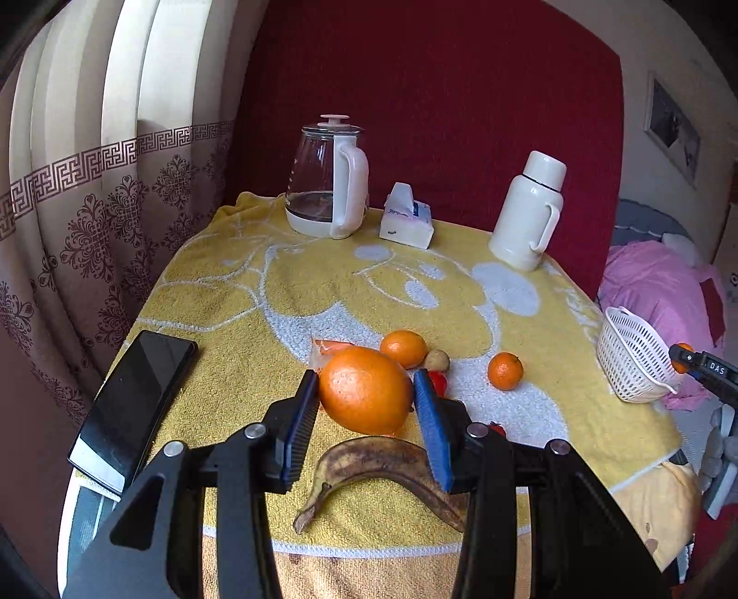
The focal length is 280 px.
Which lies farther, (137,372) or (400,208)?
(400,208)

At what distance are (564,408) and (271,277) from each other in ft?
1.273

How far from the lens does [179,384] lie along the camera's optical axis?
0.653 feet

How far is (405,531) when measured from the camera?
0.146 m

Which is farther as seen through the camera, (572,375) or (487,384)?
(572,375)

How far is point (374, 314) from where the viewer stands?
332 millimetres

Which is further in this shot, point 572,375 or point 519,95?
point 519,95

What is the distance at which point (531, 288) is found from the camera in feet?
1.488

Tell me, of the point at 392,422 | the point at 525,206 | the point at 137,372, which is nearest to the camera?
the point at 392,422

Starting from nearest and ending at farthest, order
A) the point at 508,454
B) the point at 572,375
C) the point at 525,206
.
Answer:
the point at 508,454 → the point at 572,375 → the point at 525,206

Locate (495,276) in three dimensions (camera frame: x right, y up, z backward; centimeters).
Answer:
(22.7, 4.8, -46.0)

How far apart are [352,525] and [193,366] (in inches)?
7.55

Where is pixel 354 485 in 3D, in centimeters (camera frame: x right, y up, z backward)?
(-0.8, -12.8, -17.1)

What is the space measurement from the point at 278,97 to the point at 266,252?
2.768ft

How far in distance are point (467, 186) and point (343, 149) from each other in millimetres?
756

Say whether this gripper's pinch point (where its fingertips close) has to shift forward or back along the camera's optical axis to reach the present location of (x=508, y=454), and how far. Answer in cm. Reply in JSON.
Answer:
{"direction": "back", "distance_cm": 7.0}

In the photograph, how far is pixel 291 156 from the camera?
926 mm

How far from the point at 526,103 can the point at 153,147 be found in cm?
128.2

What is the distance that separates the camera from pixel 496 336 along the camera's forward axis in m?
0.336

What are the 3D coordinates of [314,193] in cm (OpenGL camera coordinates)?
(-8.5, 18.0, -43.5)

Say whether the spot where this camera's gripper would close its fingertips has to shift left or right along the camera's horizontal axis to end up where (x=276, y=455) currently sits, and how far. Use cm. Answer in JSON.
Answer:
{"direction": "left", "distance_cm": 2.4}

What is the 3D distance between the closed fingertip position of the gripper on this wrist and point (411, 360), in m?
0.136

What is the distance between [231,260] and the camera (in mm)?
361

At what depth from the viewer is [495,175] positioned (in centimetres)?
93.6

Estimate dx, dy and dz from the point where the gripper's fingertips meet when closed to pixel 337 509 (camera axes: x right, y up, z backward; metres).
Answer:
(-0.019, -0.104, -0.024)

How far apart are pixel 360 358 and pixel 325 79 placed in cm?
108.8

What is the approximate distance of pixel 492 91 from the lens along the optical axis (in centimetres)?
78.6
